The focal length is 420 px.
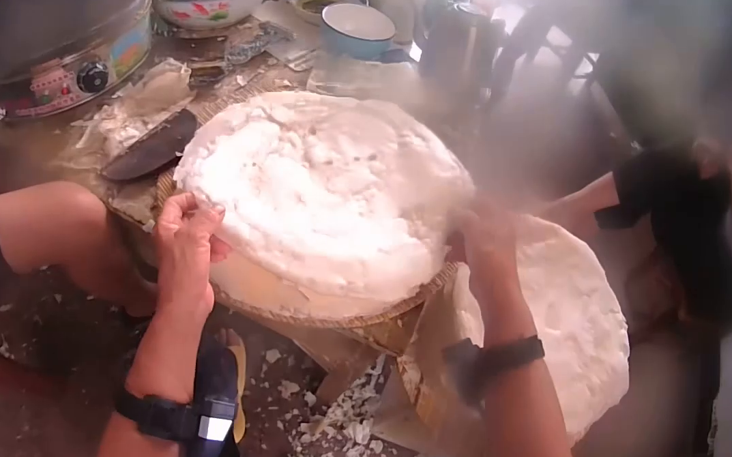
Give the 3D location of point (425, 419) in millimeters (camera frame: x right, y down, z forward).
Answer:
(104, 304, 619)

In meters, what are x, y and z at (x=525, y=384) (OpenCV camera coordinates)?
(0.152, 0.141, 0.349)

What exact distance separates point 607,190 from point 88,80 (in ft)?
3.70

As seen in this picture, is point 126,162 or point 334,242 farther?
point 126,162

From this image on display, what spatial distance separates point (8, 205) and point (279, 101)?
1.333 feet

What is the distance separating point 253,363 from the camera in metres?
0.85

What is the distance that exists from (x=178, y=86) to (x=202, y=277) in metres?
0.40

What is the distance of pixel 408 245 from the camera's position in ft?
1.53

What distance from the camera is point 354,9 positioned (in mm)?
748

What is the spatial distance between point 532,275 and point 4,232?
757mm

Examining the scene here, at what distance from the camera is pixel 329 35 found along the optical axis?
0.77m

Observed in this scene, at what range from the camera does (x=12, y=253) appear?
370 millimetres

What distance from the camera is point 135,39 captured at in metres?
0.56

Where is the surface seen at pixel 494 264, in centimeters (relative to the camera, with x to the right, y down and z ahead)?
(13.1, 3.5, 40.7)

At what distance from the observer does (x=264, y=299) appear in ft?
1.43

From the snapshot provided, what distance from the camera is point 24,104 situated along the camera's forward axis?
1.504ft

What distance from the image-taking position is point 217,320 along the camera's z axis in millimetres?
862

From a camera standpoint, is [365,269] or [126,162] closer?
[365,269]

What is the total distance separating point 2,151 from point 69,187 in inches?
10.96

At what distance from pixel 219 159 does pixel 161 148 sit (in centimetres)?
12.2
